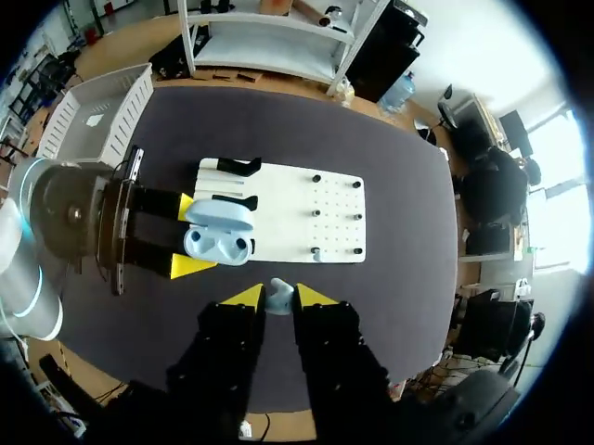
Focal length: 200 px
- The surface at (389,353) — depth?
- approximately 310 mm
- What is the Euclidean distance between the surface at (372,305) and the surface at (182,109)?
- approximately 542 mm
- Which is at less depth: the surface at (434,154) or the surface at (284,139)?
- the surface at (284,139)
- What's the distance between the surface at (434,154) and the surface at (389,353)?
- approximately 558 mm
